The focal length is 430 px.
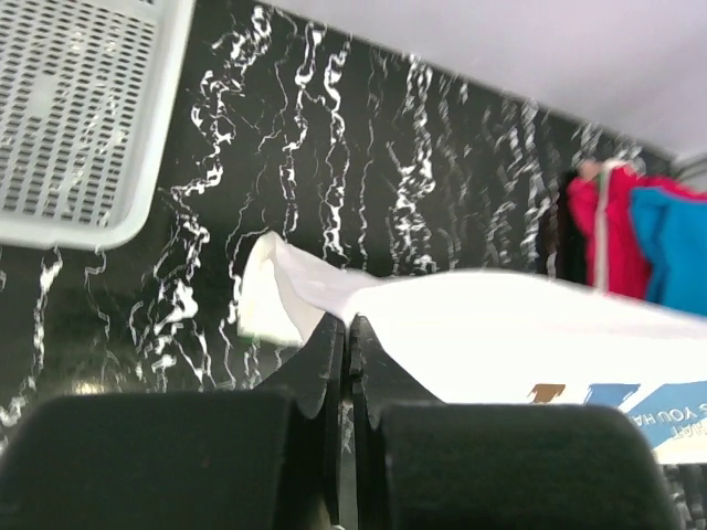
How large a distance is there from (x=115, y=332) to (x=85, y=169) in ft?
0.560

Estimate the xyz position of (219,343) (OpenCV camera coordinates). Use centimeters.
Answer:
(-14.4, 7.9, 45.6)

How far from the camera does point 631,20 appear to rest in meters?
0.556

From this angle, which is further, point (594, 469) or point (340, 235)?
point (340, 235)

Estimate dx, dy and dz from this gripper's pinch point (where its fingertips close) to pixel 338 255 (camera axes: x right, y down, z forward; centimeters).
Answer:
(-1.8, -3.6, 38.1)

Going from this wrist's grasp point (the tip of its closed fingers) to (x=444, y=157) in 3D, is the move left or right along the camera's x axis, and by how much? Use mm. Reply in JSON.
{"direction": "right", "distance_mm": 133}

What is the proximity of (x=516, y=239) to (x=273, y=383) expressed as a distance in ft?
2.040

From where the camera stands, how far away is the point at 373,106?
0.600 metres

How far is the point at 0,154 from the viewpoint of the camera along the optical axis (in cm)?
41.3

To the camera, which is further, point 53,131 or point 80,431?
point 53,131

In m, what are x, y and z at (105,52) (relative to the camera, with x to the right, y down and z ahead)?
(-0.277, -0.240, 0.472)

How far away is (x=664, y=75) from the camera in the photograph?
649 mm

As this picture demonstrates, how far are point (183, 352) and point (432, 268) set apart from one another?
0.323 meters

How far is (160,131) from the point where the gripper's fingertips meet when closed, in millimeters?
316

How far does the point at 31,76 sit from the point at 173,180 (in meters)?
0.172

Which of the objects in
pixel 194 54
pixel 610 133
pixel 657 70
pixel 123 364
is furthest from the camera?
pixel 610 133

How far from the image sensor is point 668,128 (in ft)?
2.553

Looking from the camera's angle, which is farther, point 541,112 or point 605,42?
point 541,112

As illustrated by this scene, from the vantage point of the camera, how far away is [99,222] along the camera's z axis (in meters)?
0.433

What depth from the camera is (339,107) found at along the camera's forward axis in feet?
1.897

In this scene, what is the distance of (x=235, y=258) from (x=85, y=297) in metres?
0.151

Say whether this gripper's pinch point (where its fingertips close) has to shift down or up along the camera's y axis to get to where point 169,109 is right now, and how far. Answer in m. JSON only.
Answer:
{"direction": "up", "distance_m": 0.163}

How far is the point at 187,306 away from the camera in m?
0.452

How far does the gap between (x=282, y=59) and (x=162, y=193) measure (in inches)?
9.58

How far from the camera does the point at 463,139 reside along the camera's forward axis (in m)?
0.650

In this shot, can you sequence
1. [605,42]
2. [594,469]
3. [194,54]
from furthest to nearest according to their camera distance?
[605,42]
[194,54]
[594,469]

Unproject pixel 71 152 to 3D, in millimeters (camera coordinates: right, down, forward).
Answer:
(-290, -119, 436)
